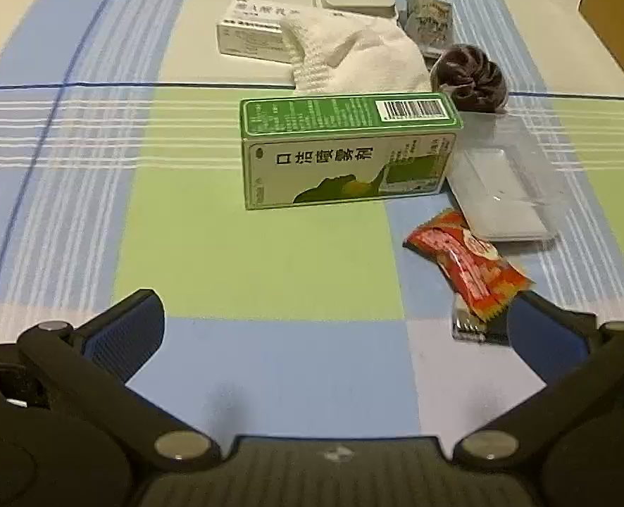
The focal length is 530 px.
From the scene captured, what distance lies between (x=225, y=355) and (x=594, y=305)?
0.200 meters

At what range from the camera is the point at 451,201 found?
302 mm

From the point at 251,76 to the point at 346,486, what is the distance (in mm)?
330

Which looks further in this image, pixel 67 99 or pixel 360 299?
pixel 67 99

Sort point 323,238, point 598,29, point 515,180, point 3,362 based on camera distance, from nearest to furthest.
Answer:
point 3,362 < point 323,238 < point 515,180 < point 598,29

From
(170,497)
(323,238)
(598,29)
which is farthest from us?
(598,29)

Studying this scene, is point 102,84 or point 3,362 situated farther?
point 102,84

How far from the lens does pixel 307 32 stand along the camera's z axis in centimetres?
29.3

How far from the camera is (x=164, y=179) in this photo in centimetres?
29.8

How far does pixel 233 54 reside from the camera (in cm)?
35.8

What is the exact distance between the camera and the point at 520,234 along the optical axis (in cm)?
28.0

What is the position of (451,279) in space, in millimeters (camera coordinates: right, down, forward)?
(70, 14, 261)

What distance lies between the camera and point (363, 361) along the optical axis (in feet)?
0.808

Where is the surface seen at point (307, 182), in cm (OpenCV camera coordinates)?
(-0.3, -3.8, 27.7)

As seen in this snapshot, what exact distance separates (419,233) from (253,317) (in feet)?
0.318

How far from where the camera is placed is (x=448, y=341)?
0.253m

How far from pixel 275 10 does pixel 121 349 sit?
30.4 centimetres

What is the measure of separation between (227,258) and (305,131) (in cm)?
7.7

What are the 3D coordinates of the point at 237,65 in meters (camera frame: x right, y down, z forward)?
(-0.054, -0.132, 0.353)

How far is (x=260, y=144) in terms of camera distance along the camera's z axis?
0.249 meters

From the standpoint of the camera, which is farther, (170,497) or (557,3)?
(557,3)

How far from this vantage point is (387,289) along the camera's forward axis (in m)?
0.268

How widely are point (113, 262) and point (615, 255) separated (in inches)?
11.36
